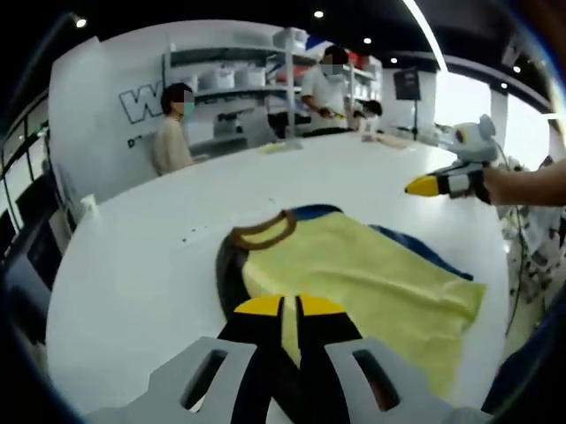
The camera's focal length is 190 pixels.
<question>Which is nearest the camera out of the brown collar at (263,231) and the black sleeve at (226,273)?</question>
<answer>Looking at the brown collar at (263,231) and the black sleeve at (226,273), what sits nearer the lens is the black sleeve.</answer>
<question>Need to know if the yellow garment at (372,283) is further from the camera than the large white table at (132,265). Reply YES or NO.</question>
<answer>NO.</answer>
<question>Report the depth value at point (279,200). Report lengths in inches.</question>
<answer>Point (279,200) has a depth from the camera of 18.8 inches.</answer>
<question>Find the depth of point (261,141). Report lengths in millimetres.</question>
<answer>Measured from the camera, point (261,141) is 1627 millimetres away.</answer>
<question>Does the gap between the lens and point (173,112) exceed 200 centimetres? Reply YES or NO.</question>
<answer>NO.</answer>
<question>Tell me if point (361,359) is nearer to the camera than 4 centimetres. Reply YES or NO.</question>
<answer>NO.</answer>
